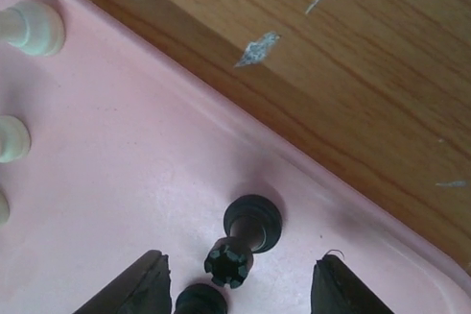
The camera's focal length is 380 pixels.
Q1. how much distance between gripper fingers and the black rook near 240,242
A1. Roughly 0.9 centimetres.

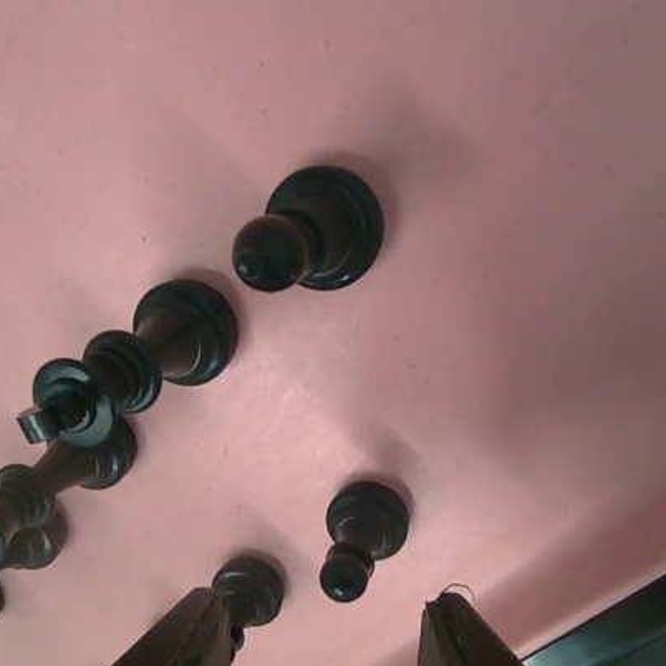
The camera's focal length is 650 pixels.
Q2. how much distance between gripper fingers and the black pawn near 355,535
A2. Roughly 2.4 centimetres.

